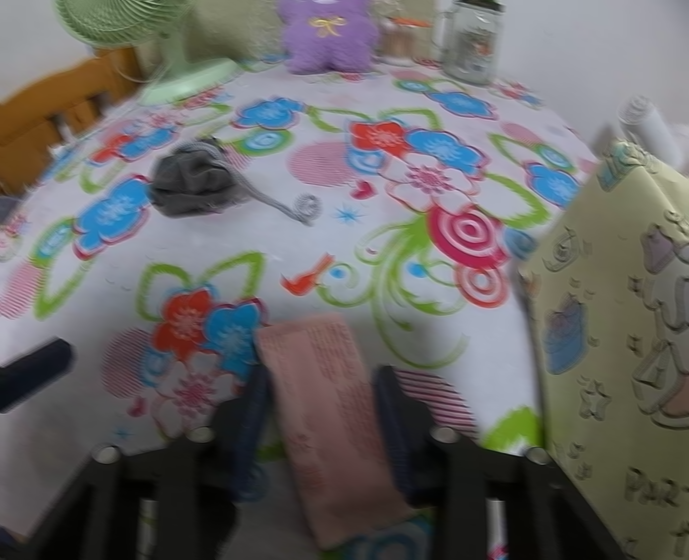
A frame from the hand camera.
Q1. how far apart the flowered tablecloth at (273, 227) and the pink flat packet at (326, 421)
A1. roughly 0.118 meters

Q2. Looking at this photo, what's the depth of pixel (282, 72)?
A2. roughly 0.391 meters

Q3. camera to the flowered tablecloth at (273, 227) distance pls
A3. roughly 0.185 meters

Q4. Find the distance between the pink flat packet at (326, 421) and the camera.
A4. roughly 0.111 meters

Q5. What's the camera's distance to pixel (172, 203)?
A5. roughly 0.180 meters

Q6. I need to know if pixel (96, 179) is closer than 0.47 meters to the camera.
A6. yes

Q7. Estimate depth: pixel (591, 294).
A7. roughly 0.093 meters

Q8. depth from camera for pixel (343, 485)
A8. roughly 0.098 meters

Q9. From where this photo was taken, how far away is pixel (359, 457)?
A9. roughly 0.104 meters

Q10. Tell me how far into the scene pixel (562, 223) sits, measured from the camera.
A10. roughly 0.115 meters

